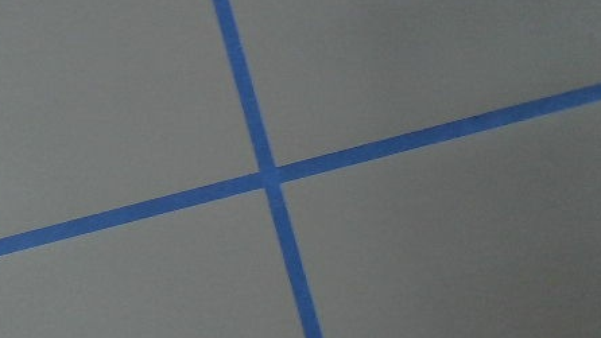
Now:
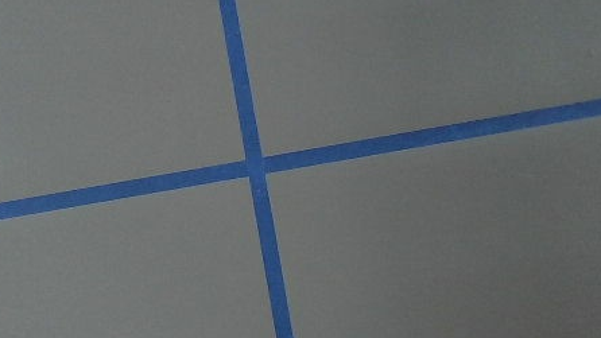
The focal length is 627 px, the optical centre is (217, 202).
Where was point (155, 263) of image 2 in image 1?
[178, 281]
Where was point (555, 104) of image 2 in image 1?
[563, 89]
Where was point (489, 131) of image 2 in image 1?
[500, 122]
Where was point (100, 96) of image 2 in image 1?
[110, 120]
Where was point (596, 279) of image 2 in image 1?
out of view
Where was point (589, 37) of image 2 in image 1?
[590, 20]
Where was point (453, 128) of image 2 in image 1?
[463, 122]
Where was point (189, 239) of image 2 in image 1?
[210, 254]
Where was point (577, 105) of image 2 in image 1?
[585, 89]
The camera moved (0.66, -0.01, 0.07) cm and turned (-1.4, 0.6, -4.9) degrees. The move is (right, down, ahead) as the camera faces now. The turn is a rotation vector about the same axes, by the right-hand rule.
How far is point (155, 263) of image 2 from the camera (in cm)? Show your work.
In image 1: (178, 281)
Lens distortion: small
Without the rotation = (178, 281) rotated by (1.4, -0.6, 4.9) degrees = (166, 262)
Parallax in x = 166 - 155 = 11 px
Pixels from centre = 166 - 217 = -51 px
Depth = (focal length * move right - pixels from centre * move ahead) / parallax = (627 * 0.66 - (-51) * 0.07) / 11 = (413.82 - (-3.57)) / 11 = 417.39 / 11 = 37.9 cm
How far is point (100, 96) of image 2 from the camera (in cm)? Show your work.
In image 1: (110, 120)
Lens distortion: small
Without the rotation = (110, 120) rotated by (1.4, -0.6, 4.9) degrees = (111, 95)
Parallax in x = 111 - 100 = 11 px
Pixels from centre = 111 - 217 = -106 px
Depth = (focal length * move right - pixels from centre * move ahead) / parallax = (627 * 0.66 - (-106) * 0.07) / 11 = (413.82 - (-7.42)) / 11 = 421.24 / 11 = 38.3 cm
